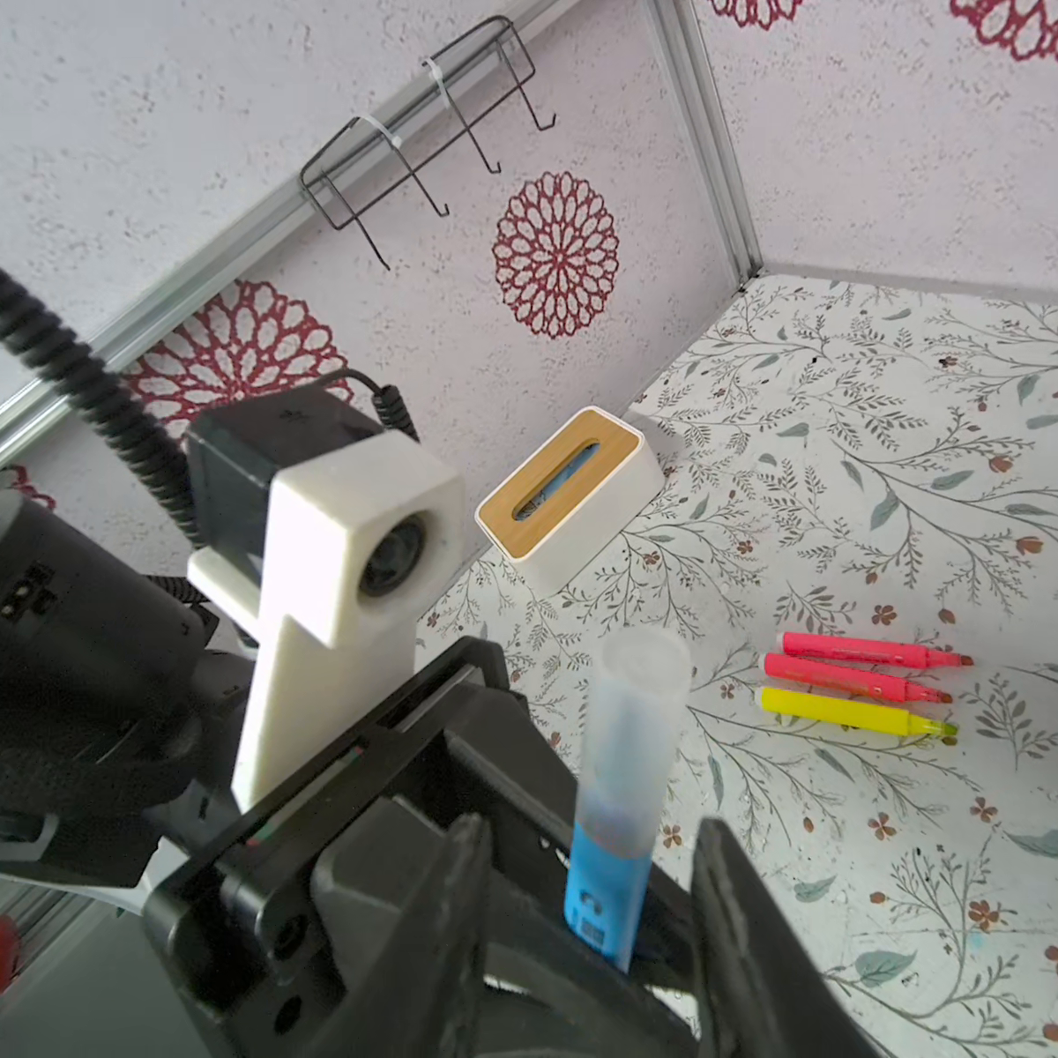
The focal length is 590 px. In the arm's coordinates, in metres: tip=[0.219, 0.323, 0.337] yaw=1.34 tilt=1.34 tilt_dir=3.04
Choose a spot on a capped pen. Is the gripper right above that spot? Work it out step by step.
Capped pen: pixel (606, 889)
Where the gripper would land: (610, 871)
Error right in the picture: about -0.003 m
Error up in the picture: about 0.000 m
Picture right, in the arm's axes = (cos(yaw), sin(yaw)) = (cos(1.34), sin(1.34)) = (0.229, 0.973)
Picture up, in the arm's axes = (-sin(yaw), cos(yaw)) = (-0.973, 0.229)
Move = error right * picture right + error up * picture up = -0.003 * (0.229, 0.973) + 0.000 * (-0.973, 0.229) = (-0.001, -0.003) m
Goal = tip + move = (0.219, 0.323) + (-0.001, -0.003) = (0.218, 0.320) m
Length of the move = sqrt((-0.001)^2 + (-0.003)^2) = 0.003 m
Lined up (within 0.02 m)? 0.003 < 0.02, so yes
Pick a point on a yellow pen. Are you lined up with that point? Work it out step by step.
Yellow pen: pixel (853, 715)
Where the gripper would land: (610, 871)
Error right in the picture: about 0.036 m
Error up in the picture: about 0.168 m
Picture right, in the arm's axes = (cos(yaw), sin(yaw)) = (cos(1.34), sin(1.34)) = (0.229, 0.973)
Picture up, in the arm's axes = (-sin(yaw), cos(yaw)) = (-0.973, 0.229)
Move = error right * picture right + error up * picture up = 0.036 * (0.229, 0.973) + 0.168 * (-0.973, 0.229) = (-0.155, 0.074) m
Goal = tip + move = (0.219, 0.323) + (-0.155, 0.074) = (0.064, 0.397) m
Length of the move = sqrt((-0.155)^2 + 0.074^2) = 0.172 m
Lined up (within 0.02 m)? 0.172 >= 0.02, so no
